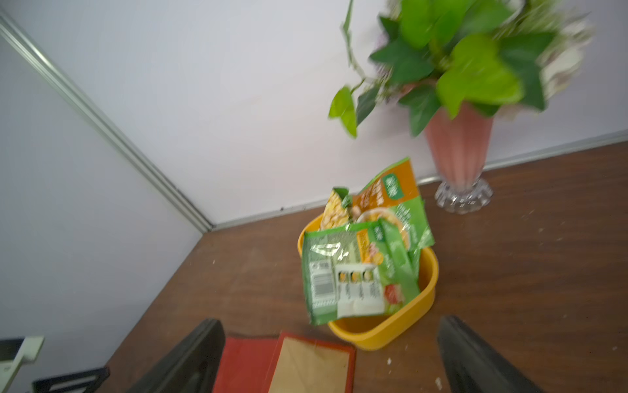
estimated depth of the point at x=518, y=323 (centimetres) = 26
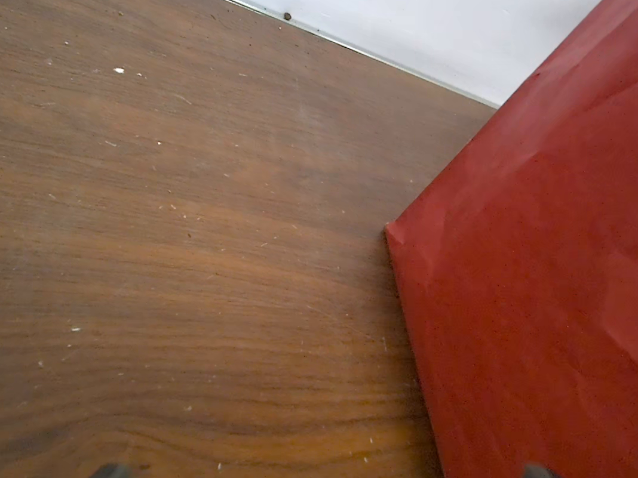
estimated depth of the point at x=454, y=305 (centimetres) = 21
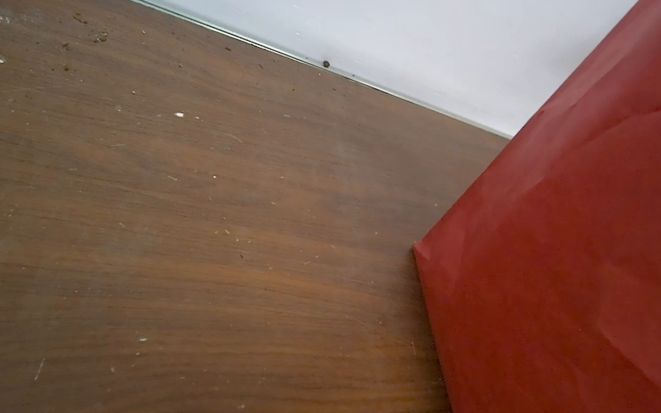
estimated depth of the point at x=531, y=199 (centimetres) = 18
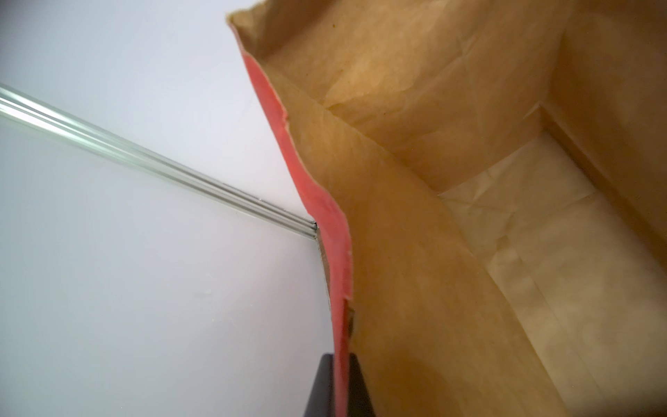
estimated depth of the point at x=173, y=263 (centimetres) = 36
